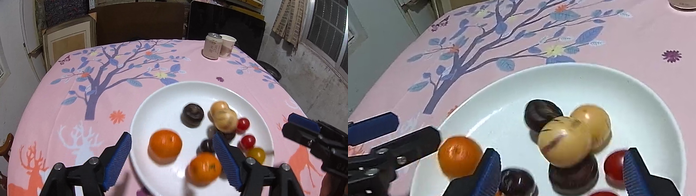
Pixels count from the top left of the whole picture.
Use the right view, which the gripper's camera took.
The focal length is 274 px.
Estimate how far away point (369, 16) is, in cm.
118.0
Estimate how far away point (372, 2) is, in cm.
118.4
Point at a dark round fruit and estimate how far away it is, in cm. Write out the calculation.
Position in the image: (540, 113)
Opposite edges: (526, 123), (553, 103)
Size in pixels = sqrt((553 - 526)^2 + (123 - 103)^2) = 34 px
Actual size ≈ 3.5 cm
Depth = focal length * actual size / size in pixels = 274 * 3.5 / 34 = 28.2 cm
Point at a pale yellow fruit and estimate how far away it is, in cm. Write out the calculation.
Position in the image: (566, 142)
Opposite edges: (542, 153), (590, 127)
Size in pixels = sqrt((590 - 542)^2 + (153 - 127)^2) = 55 px
Actual size ≈ 4.6 cm
Depth = focal length * actual size / size in pixels = 274 * 4.6 / 55 = 22.9 cm
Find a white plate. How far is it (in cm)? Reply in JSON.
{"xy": [654, 102], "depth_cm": 24.0}
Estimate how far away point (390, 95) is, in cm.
44.8
